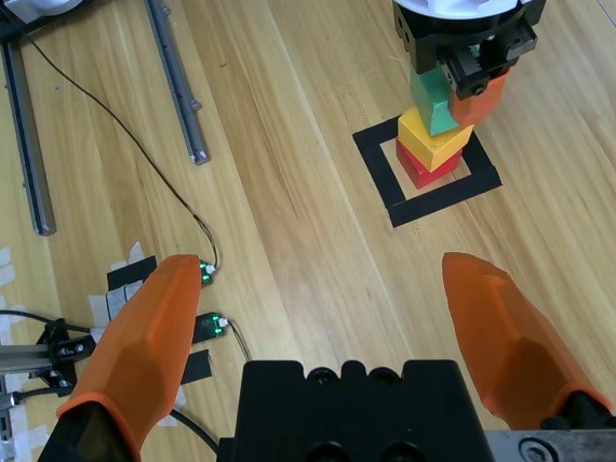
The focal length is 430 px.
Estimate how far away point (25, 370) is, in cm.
37.7
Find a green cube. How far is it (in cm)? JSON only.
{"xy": [431, 90], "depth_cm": 26.4}
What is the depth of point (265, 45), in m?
0.453
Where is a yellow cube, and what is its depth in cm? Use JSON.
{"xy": [433, 152], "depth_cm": 31.0}
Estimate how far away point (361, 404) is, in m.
0.075
